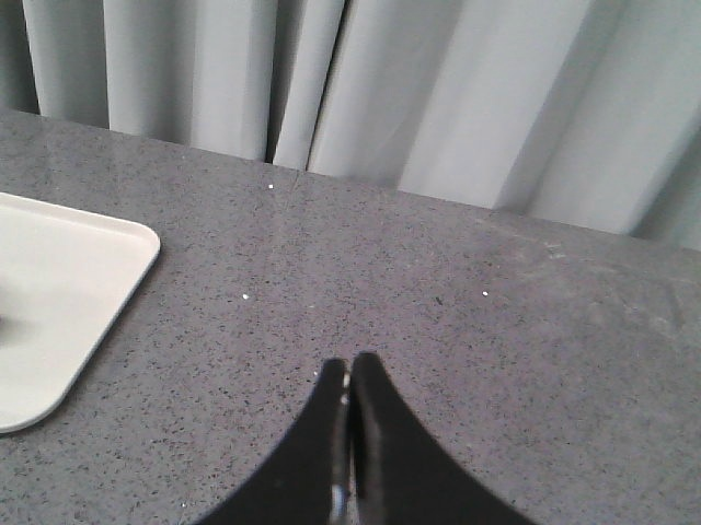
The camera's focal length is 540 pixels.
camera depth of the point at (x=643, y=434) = 43 cm
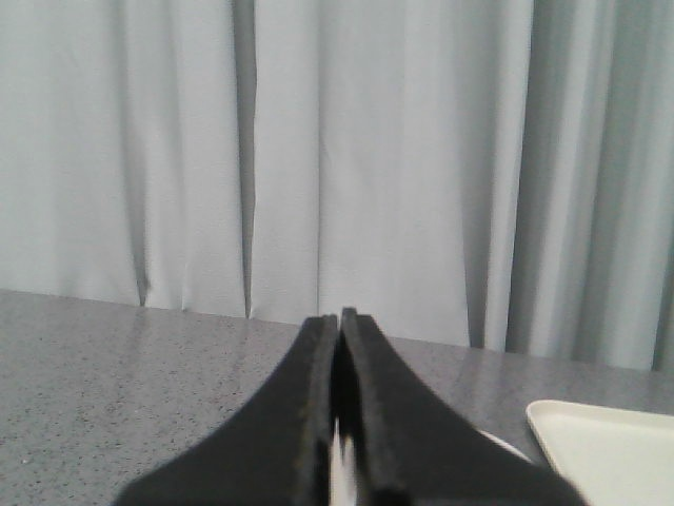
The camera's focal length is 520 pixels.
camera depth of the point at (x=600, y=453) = 40 cm
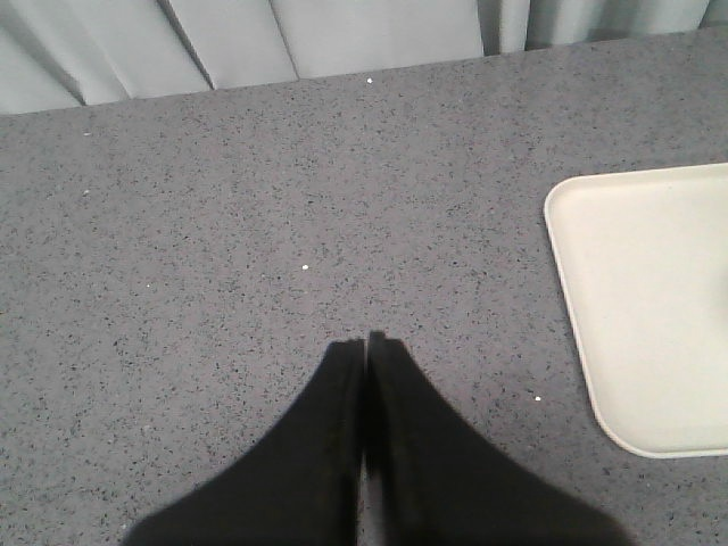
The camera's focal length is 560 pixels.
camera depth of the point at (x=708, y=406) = 37 cm
